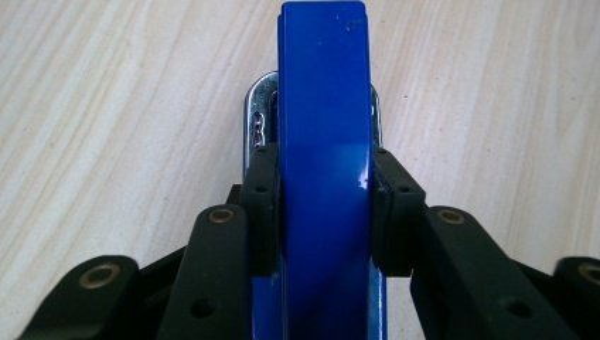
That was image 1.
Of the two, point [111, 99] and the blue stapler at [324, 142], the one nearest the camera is the blue stapler at [324, 142].
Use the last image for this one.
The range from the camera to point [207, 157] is 13.3 cm.
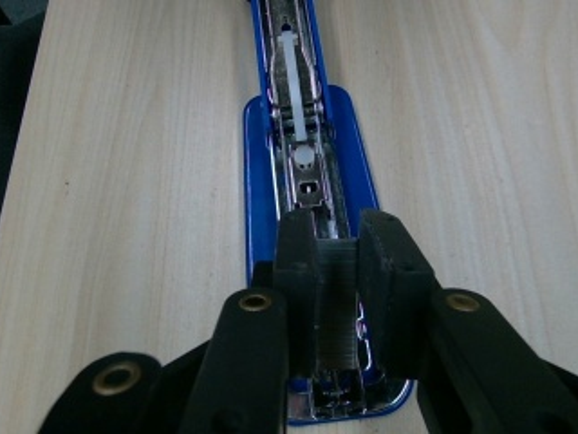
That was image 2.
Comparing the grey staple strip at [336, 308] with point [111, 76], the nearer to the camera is the grey staple strip at [336, 308].
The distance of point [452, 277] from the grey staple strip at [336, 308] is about 7.7 cm.
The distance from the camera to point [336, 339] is 9.5 cm.
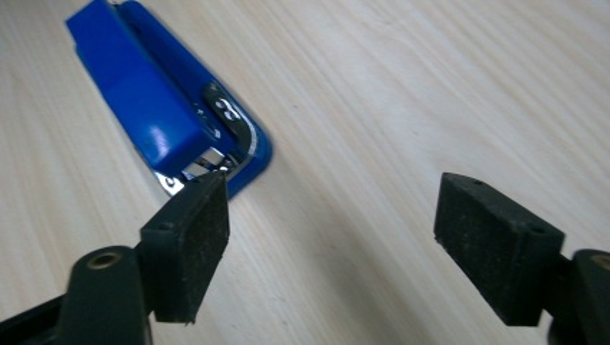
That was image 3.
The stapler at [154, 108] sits 12.0 cm from the camera.
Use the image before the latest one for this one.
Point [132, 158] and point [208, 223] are 5.0 cm apart.
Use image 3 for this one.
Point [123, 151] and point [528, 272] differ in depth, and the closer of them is point [528, 272].
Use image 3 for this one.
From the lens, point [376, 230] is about 14.9 cm away.
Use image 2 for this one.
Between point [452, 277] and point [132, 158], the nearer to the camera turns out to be point [452, 277].
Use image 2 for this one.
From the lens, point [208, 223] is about 17.0 cm away.
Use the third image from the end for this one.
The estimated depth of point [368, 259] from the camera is 8.6 cm.
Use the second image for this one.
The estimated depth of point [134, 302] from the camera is 16.3 cm.
